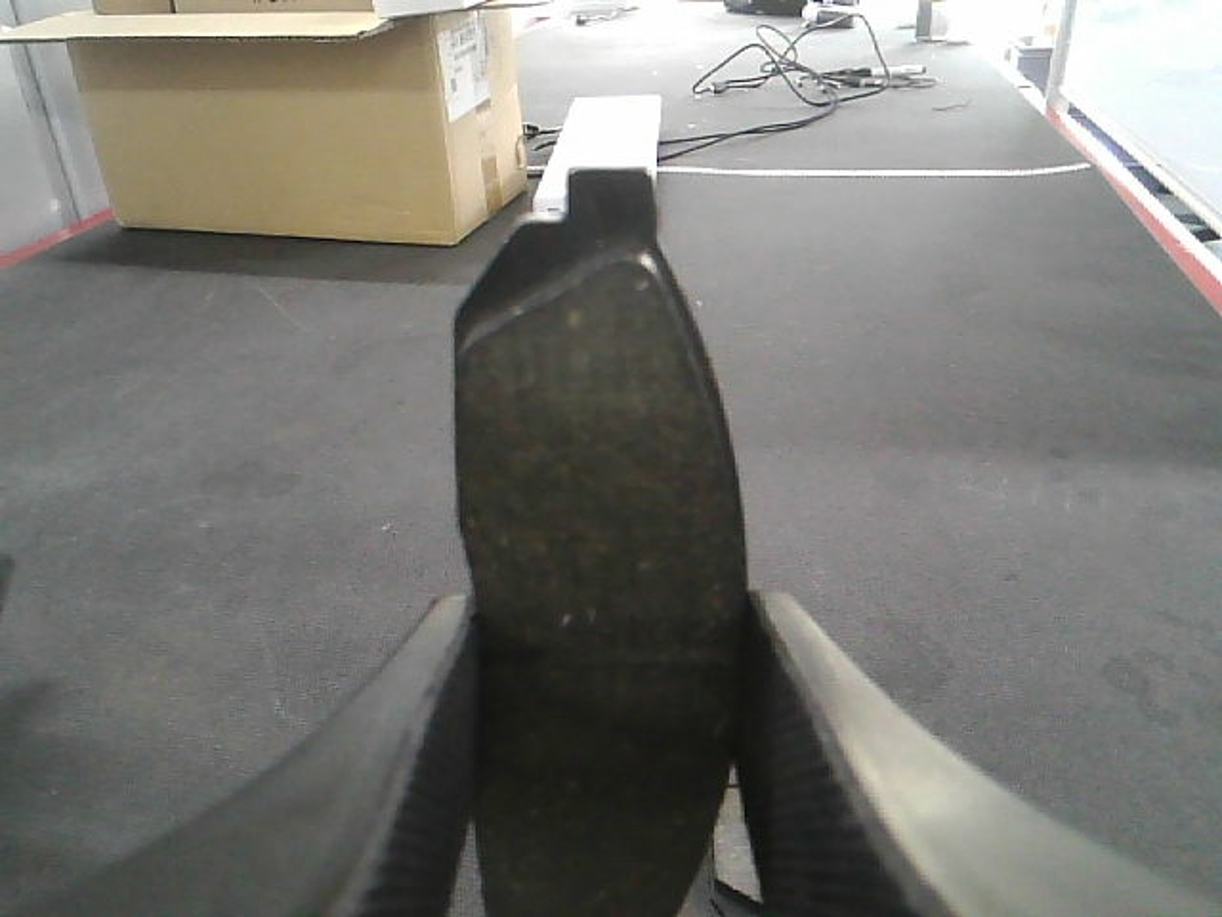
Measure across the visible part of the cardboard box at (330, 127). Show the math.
Real size ≈ 50.8 cm
Edges: (90, 127), (520, 127)
Size in pixels = 520 - 90 = 430 px
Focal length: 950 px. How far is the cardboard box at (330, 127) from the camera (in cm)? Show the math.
Distance = focal length × real size / size in pixels = 950 × 50.8 / 430 = 112.2 cm
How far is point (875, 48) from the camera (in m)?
2.19
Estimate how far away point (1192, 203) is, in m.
1.05
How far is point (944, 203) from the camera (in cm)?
115.7
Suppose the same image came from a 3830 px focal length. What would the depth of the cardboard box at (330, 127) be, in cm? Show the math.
Distance = focal length × real size / size in pixels = 3830 × 50.8 / 430 = 452.5 cm
